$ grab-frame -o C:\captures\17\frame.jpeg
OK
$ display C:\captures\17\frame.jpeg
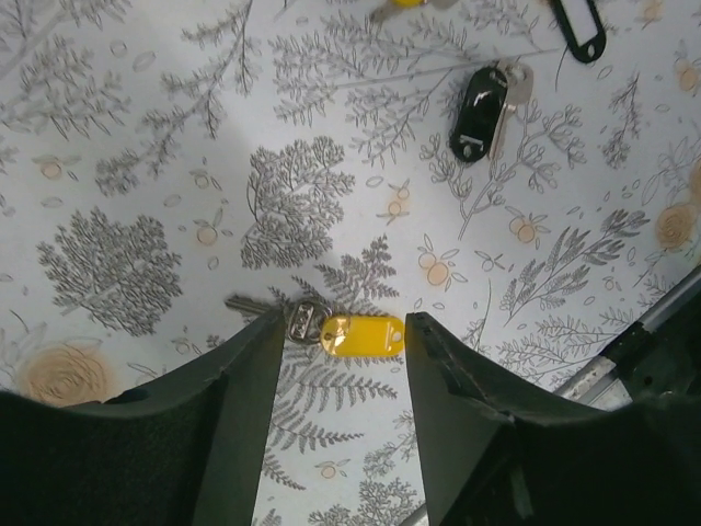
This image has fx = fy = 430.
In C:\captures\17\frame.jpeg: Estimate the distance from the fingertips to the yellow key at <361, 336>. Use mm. I estimate 75 mm.
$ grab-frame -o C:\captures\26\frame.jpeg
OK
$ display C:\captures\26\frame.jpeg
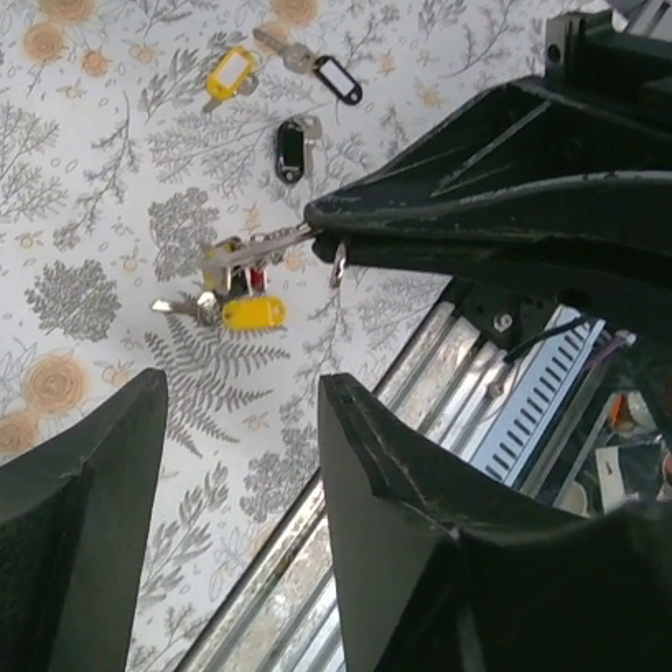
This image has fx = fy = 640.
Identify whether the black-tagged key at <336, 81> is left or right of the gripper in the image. I'd say right.
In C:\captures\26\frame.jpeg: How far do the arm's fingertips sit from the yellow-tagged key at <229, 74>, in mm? About 398 mm.
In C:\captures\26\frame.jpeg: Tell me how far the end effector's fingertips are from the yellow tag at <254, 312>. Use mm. That's about 316 mm.
